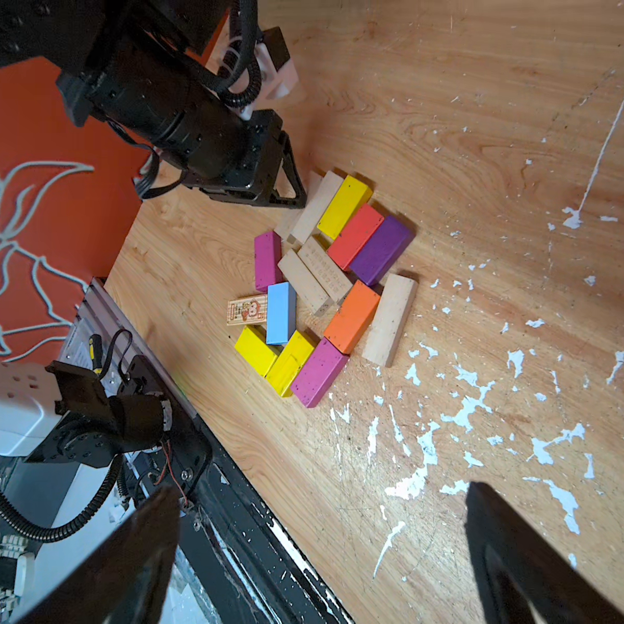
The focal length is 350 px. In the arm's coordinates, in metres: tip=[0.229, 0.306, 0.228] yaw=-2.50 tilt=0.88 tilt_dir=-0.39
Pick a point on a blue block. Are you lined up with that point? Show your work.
Blue block: at (281, 313)
Going straight down, the gripper lands at: (471, 438)
Error right in the picture ≈ -0.173 m
Error up in the picture ≈ 0.109 m
Picture right, in the arm's axes = (cos(yaw), sin(yaw)) = (cos(-2.50), sin(-2.50)) = (-0.801, -0.598)
Picture up, in the arm's axes = (-sin(yaw), cos(yaw)) = (0.598, -0.801)
Move = error right × picture right + error up × picture up = -0.173 × (-0.801, -0.598) + 0.109 × (0.598, -0.801) = (0.204, 0.016) m
Target = tip + move = (0.229, 0.306) + (0.204, 0.016) = (0.433, 0.322) m
Length of the move = √(0.204² + 0.016²) = 0.205 m
Lined up (within 0.02 m)? 0.205 ≥ 0.02, so no
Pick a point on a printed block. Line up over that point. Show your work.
Printed block: at (247, 310)
Going straight down, the gripper lands at: (471, 438)
Error right in the picture ≈ -0.223 m
Error up in the picture ≈ 0.118 m
Picture right, in the arm's axes = (cos(yaw), sin(yaw)) = (cos(-2.50), sin(-2.50)) = (-0.801, -0.598)
Picture up, in the arm's axes = (-sin(yaw), cos(yaw)) = (0.598, -0.801)
Move = error right × picture right + error up × picture up = -0.223 × (-0.801, -0.598) + 0.118 × (0.598, -0.801) = (0.249, 0.039) m
Target = tip + move = (0.229, 0.306) + (0.249, 0.039) = (0.478, 0.345) m
Length of the move = √(0.249² + 0.039²) = 0.252 m
Lined up before the move (within 0.02 m)? 0.252 ≥ 0.02, so no
